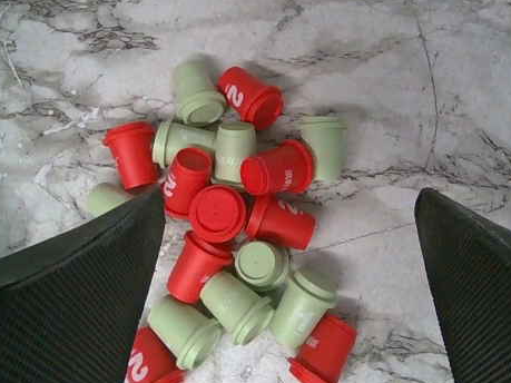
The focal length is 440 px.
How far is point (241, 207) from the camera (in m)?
0.279
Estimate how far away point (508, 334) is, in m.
0.086
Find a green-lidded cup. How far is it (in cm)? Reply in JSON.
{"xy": [188, 334], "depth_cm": 27.2}
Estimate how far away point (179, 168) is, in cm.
28.0
